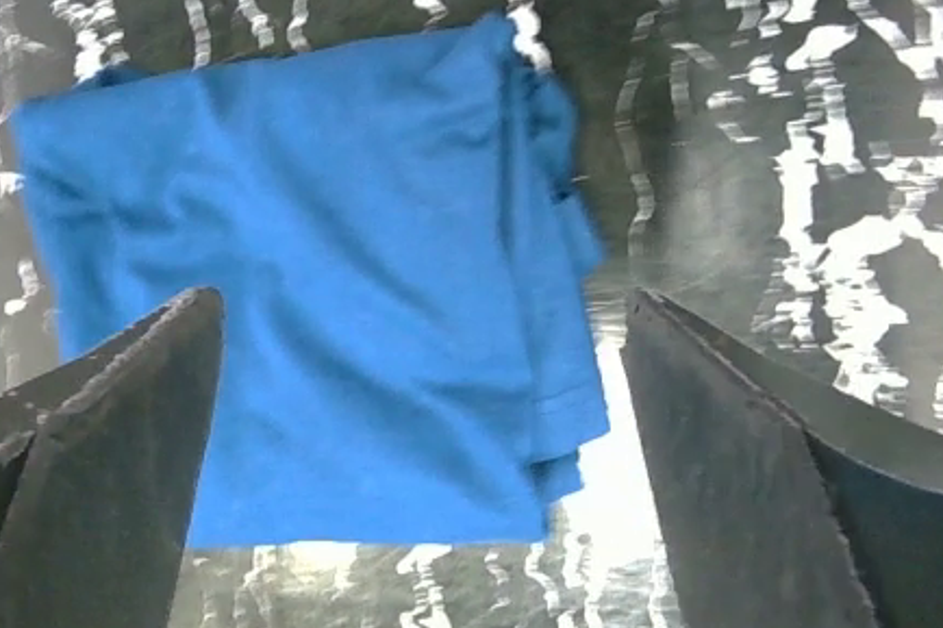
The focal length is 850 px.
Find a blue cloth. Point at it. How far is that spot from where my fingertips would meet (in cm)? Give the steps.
Where the fingertips would meet: at (417, 311), depth ~ 14.9 cm
Blue cloth: at (372, 196), depth ~ 33.5 cm
Ahead = object depth - fingertip depth = 33.5 - 14.9 = 18.6 cm
Right of the fingertips ~ -2.0 cm
Down from the fingertips ~ -2.1 cm
Straight-line distance = sqrt(ahead**2 + right**2 + down**2) = sqrt(18.6**2 + (-2.0)**2 + (-2.1)**2) = 18.8 cm
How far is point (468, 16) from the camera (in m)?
0.35
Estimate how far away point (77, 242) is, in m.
0.36
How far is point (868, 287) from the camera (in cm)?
33.2
